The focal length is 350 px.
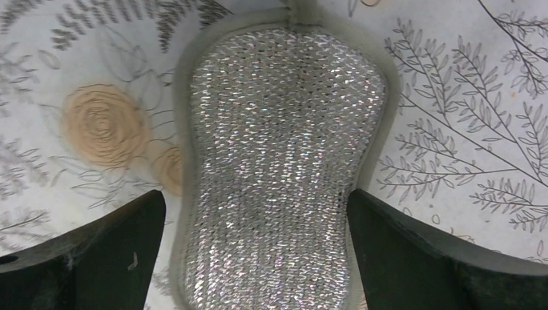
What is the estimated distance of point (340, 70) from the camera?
144 mm

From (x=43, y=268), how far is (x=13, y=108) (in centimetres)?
11.7

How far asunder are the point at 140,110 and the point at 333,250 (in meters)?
0.112

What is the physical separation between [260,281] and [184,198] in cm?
5.7

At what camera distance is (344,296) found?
0.180 meters

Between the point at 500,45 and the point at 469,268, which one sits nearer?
the point at 469,268

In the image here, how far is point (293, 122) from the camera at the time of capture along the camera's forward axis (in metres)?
0.149

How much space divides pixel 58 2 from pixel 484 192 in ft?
0.691

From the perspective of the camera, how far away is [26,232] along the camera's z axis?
168 mm

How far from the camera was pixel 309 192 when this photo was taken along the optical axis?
6.31 inches

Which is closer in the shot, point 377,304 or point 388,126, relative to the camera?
point 377,304

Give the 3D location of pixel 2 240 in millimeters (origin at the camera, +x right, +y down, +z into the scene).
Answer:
(-139, 44, 169)

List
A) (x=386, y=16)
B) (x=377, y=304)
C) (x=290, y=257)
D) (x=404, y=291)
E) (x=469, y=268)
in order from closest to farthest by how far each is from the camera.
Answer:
1. (x=469, y=268)
2. (x=404, y=291)
3. (x=377, y=304)
4. (x=386, y=16)
5. (x=290, y=257)

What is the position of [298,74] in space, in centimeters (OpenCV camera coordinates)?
(1.0, -3.3, 14.3)

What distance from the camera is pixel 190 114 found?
0.487 feet

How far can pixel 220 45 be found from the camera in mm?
139

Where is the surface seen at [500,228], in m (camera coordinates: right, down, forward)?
(0.115, 0.038, 0.181)

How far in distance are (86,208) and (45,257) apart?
100mm

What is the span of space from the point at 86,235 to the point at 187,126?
7.1cm

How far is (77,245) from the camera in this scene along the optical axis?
8.4cm

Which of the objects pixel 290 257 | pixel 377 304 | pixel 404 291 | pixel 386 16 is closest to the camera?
pixel 404 291

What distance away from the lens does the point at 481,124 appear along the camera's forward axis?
162mm

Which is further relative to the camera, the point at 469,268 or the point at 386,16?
the point at 386,16
